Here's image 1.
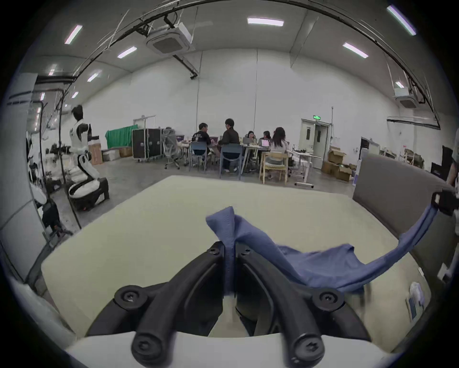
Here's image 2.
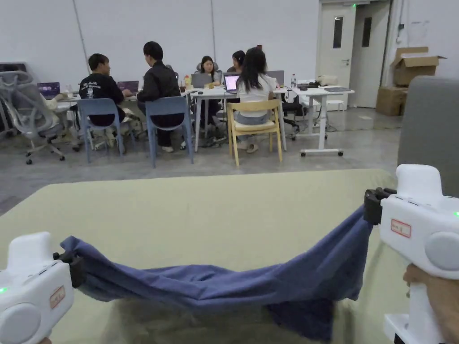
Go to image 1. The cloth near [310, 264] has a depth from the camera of 39 cm.
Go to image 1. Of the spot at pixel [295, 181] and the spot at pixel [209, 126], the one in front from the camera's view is the spot at pixel [295, 181].
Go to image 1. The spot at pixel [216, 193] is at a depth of 103 cm.
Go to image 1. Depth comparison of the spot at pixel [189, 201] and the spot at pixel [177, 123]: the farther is the spot at pixel [177, 123].
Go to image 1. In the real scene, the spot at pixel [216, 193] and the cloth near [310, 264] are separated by 78 cm, point to point.
